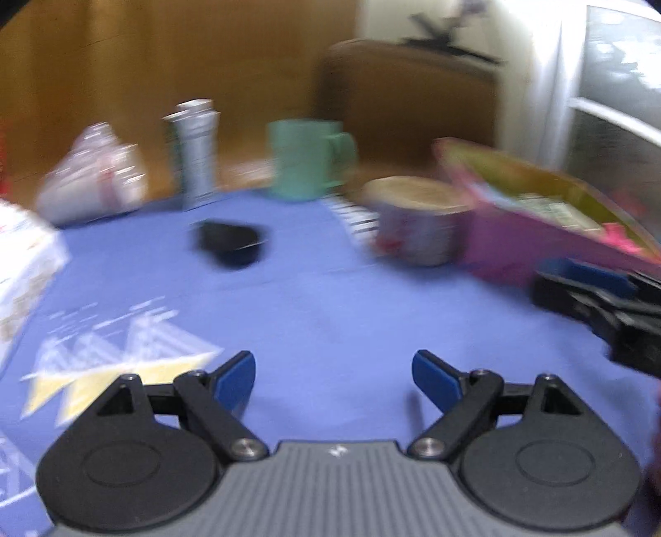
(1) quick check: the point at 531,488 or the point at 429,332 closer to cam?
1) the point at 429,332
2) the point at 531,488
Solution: 2
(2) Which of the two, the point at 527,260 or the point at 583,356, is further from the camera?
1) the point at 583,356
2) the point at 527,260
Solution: 2
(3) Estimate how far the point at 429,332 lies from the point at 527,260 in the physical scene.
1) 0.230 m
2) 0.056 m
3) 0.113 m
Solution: 3
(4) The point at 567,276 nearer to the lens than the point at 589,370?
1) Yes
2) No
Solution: 2
